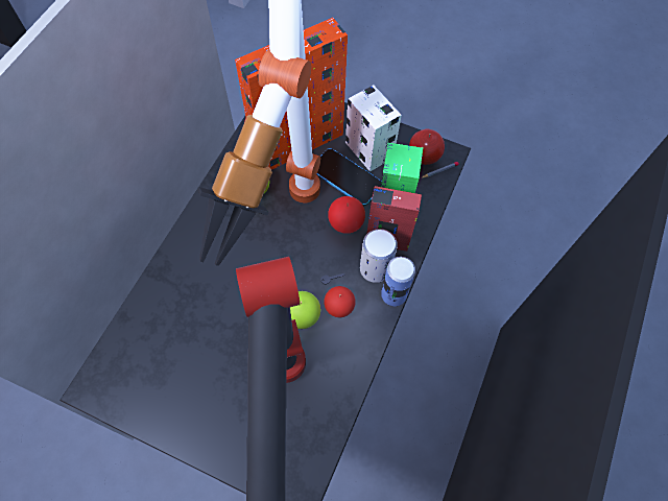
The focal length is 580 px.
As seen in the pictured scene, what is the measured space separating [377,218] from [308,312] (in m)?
0.228

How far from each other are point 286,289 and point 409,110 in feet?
6.815

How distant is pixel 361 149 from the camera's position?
130.9 centimetres

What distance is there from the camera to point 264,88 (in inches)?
31.35

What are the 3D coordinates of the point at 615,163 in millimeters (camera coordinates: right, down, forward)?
(1204, -373, 2496)

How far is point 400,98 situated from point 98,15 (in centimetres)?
177.4

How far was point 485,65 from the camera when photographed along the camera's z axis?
2727mm

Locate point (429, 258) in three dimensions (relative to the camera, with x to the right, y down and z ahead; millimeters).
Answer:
(374, 31, 2287)

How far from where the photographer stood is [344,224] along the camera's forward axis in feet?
3.974

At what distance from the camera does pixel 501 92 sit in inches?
104.61

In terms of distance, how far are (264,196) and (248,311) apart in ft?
2.132

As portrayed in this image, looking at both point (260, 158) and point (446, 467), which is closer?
point (260, 158)

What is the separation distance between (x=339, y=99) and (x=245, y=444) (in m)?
0.726

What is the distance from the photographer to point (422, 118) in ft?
8.483

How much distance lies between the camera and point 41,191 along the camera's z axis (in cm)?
106.9

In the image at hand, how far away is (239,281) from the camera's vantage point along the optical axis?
0.677 metres

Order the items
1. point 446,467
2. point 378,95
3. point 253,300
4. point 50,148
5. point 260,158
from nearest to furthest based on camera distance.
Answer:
point 253,300 → point 260,158 → point 50,148 → point 378,95 → point 446,467

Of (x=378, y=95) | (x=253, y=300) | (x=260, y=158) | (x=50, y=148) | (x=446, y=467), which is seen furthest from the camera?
(x=446, y=467)

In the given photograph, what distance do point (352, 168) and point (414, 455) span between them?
1.110 m

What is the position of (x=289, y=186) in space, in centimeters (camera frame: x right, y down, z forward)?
(-9.7, -14.1, 127.7)

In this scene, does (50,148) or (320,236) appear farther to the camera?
(320,236)

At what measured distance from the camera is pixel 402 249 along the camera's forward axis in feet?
4.086
